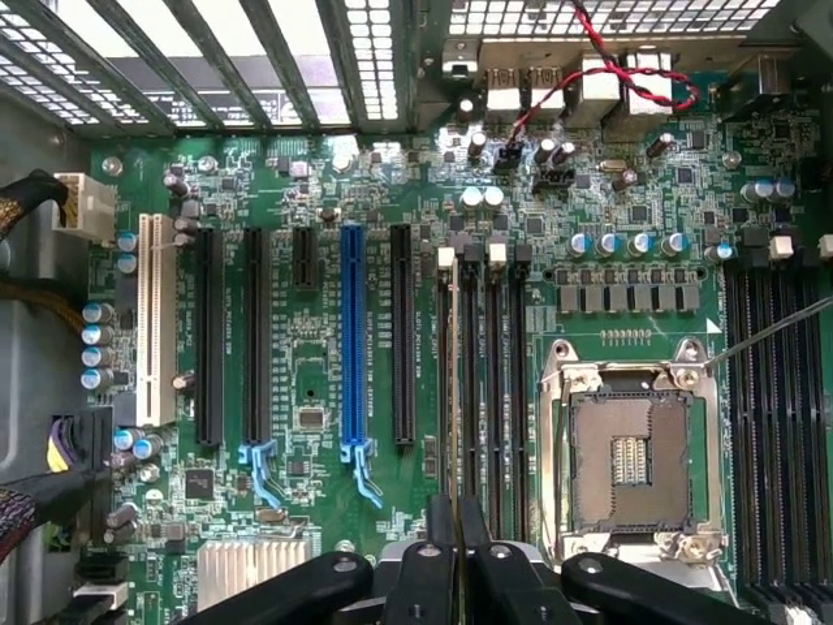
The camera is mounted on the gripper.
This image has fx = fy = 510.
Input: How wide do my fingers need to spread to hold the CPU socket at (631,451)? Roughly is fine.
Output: 8 centimetres
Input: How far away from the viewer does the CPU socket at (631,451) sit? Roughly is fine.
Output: 22 centimetres
